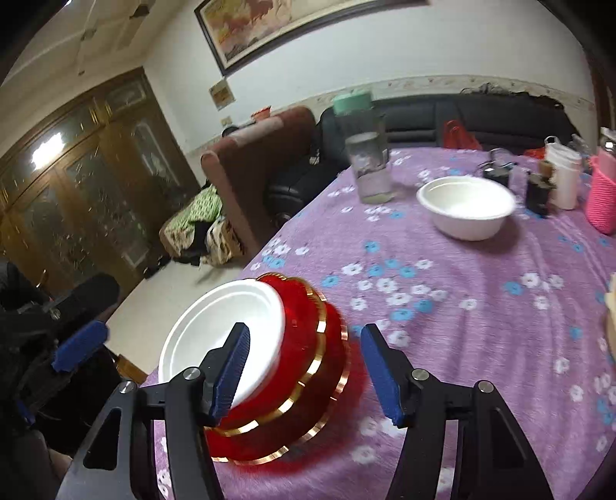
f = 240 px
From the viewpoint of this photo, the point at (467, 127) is 0.9 m away.
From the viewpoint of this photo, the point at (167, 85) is 2.0 m away.
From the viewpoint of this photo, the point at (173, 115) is 2.3 m away.
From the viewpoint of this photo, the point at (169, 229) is 2.1 m away.
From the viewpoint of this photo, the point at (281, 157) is 1.4 m away.
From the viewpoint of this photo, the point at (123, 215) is 2.2 m away.
